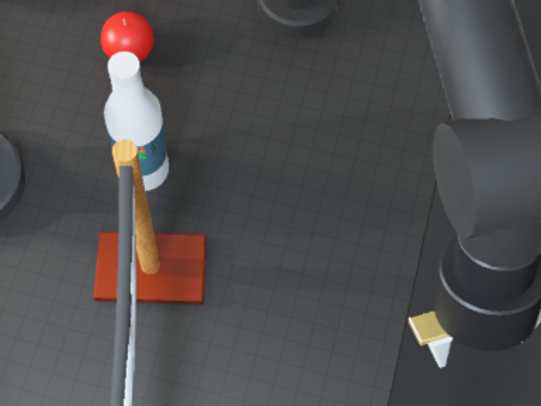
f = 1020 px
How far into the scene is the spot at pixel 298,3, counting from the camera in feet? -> 4.0 feet.
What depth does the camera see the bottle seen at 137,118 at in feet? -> 3.4 feet.
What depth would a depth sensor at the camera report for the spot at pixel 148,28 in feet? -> 4.0 feet.
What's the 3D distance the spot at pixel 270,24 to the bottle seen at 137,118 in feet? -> 1.0 feet.
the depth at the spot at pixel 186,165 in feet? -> 3.9 feet.
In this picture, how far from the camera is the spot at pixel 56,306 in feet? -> 3.7 feet.
